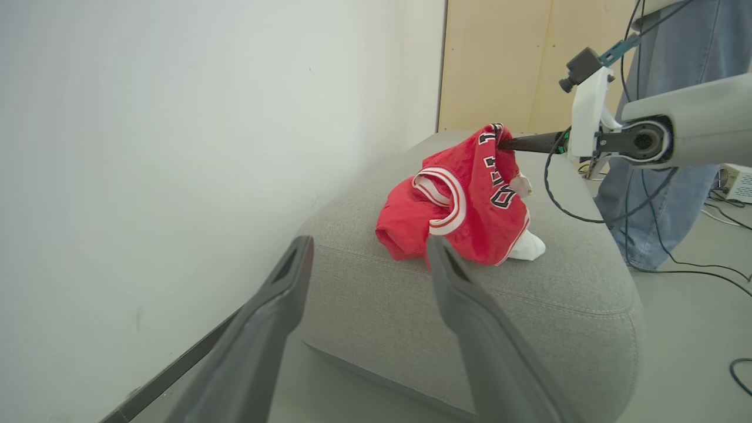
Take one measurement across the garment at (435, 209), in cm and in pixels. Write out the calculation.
Actual size ≈ 20.4 cm
Edge pixels: (376, 224), (529, 187)
Apparent size = sqrt((529 - 376)^2 + (224 - 187)^2) = 157 px
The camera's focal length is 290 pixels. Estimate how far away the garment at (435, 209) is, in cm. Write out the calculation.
Depth = focal length * actual size / apparent size = 290 * 20.4 / 157 = 37.7 cm
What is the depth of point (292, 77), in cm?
73.6
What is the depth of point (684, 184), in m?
0.757
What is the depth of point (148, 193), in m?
0.499
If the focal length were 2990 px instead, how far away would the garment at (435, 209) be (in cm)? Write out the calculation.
Depth = focal length * actual size / apparent size = 2990 * 20.4 / 157 = 388.5 cm
